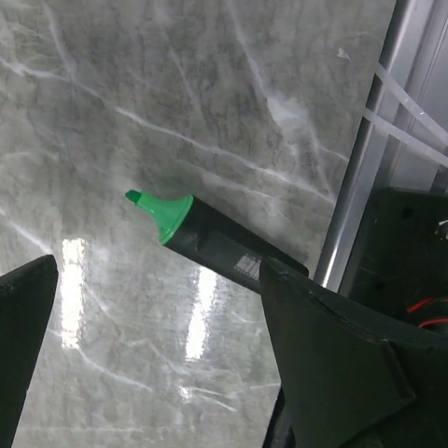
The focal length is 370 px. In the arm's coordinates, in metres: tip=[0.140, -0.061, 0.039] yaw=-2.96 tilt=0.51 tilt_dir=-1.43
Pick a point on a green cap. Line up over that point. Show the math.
Green cap: at (169, 214)
Going straight down, the gripper lands at: (157, 233)
Error right in the picture ≈ 0.005 m
Error up in the picture ≈ 0.016 m
Picture right, in the arm's axes = (cos(yaw), sin(yaw)) = (cos(-2.96), sin(-2.96)) = (-0.984, -0.181)
Picture up, in the arm's axes = (-sin(yaw), cos(yaw)) = (0.181, -0.984)
Move = error right × picture right + error up × picture up = 0.005 × (-0.984, -0.181) + 0.016 × (0.181, -0.984) = (-0.002, -0.017) m
New position = tip + move = (0.140, -0.061) + (-0.002, -0.017) = (0.138, -0.078) m
Distance to move = √((-0.002)² + (-0.017)²) = 0.017 m
Lined up already (within 0.02 m)? 0.017 < 0.02, so yes
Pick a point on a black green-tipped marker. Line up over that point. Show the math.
Black green-tipped marker: at (194, 229)
Going straight down, the gripper lands at: (157, 233)
Error right in the picture ≈ 0.017 m
Error up in the picture ≈ 0.009 m
Picture right, in the arm's axes = (cos(yaw), sin(yaw)) = (cos(-2.96), sin(-2.96)) = (-0.984, -0.181)
Picture up, in the arm's axes = (-sin(yaw), cos(yaw)) = (0.181, -0.984)
Move = error right × picture right + error up × picture up = 0.017 × (-0.984, -0.181) + 0.009 × (0.181, -0.984) = (-0.015, -0.012) m
New position = tip + move = (0.140, -0.061) + (-0.015, -0.012) = (0.125, -0.073) m
Distance to move = √((-0.015)² + (-0.012)²) = 0.019 m
Lined up already (within 0.02 m)? 0.019 < 0.02, so yes
